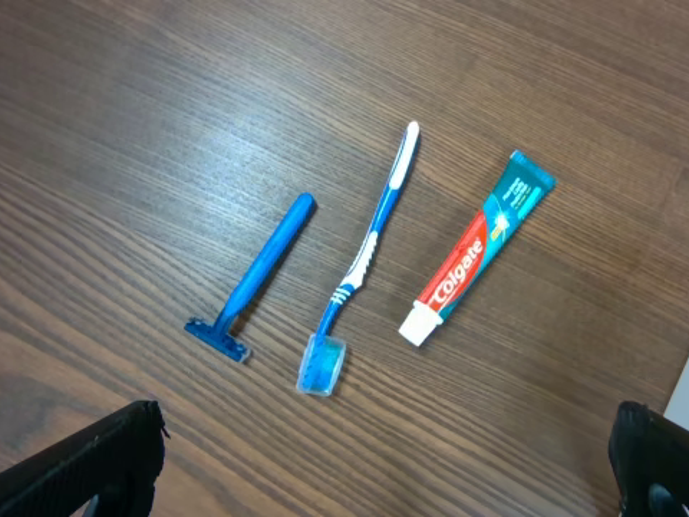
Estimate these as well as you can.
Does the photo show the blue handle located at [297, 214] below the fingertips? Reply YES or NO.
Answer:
NO
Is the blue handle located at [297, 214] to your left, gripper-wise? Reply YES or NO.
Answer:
YES
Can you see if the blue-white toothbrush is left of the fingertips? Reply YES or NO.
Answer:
YES
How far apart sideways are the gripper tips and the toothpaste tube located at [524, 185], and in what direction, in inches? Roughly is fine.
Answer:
right: 3
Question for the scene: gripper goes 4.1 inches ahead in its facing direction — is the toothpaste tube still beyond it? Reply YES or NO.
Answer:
YES
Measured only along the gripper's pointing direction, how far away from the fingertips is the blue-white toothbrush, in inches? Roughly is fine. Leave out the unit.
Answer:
6
